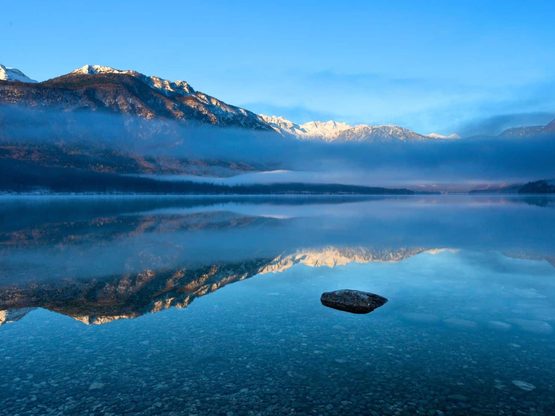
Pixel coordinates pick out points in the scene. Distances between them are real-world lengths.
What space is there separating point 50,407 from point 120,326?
566 centimetres

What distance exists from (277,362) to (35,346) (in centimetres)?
812

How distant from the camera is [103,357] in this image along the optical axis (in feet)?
39.2

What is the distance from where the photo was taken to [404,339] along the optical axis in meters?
13.3

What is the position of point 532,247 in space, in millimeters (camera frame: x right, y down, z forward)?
(23797, 3680, 34829)

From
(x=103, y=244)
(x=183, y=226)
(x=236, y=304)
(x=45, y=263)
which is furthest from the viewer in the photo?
(x=183, y=226)

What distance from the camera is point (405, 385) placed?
10000 millimetres

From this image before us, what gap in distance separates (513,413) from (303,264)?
61.6 feet

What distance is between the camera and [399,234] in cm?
4459

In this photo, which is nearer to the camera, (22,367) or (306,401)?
(306,401)

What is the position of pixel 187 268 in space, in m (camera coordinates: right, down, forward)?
(-5.96, 4.03, 25.50)

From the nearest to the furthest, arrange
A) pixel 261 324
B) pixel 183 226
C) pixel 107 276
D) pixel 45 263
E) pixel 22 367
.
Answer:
pixel 22 367 < pixel 261 324 < pixel 107 276 < pixel 45 263 < pixel 183 226

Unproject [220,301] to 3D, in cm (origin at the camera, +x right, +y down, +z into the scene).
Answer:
(-274, 451, 1841)

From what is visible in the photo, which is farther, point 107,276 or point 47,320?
point 107,276

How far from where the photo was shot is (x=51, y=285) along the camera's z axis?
20.6m

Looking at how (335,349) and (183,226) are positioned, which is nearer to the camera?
(335,349)

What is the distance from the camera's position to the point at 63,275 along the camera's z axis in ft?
74.3

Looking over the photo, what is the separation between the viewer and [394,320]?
50.4 ft

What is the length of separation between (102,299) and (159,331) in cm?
545

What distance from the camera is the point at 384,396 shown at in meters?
9.45

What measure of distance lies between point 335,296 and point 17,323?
13.2 metres

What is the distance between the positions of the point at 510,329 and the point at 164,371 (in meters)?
12.5

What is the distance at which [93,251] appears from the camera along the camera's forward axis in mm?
31634
